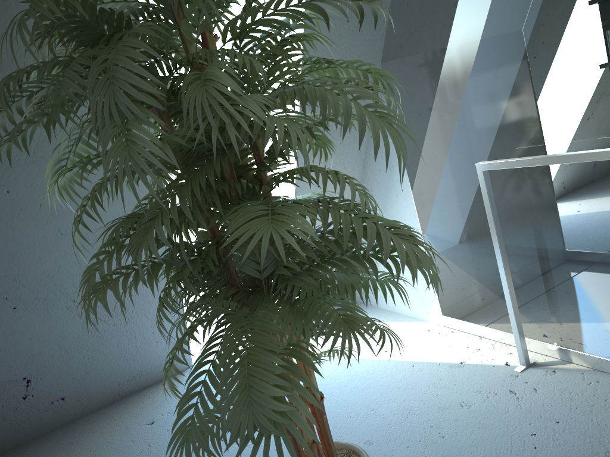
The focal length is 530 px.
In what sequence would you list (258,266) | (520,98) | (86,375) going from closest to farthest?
1. (258,266)
2. (520,98)
3. (86,375)

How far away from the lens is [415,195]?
2.60 meters

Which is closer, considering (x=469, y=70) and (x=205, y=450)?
(x=205, y=450)

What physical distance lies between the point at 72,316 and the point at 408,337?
1.64 meters

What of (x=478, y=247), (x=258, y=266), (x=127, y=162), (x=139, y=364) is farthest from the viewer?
(x=139, y=364)

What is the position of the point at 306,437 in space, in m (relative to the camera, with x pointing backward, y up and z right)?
(-1.36, -0.54, 0.00)

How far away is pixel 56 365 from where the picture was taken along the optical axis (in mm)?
2562

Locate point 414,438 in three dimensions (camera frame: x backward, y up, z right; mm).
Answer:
(-1901, -758, 393)

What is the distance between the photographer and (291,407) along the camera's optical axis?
91 cm

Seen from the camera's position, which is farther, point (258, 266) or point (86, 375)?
point (86, 375)

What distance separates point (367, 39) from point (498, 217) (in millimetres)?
979

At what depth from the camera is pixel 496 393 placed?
2.03 meters

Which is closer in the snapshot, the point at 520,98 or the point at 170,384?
the point at 170,384

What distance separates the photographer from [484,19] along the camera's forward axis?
75.8 inches

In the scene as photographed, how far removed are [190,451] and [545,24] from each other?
1654 millimetres

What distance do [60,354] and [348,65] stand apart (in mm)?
2018

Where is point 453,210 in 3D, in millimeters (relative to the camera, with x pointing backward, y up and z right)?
(-2400, 80, 673)

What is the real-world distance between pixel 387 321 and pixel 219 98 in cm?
236

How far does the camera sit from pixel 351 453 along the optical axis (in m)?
1.50

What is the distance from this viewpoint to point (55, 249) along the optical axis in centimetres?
216

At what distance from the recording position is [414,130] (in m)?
2.44

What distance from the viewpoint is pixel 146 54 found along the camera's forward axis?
1147mm

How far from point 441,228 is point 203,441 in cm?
171
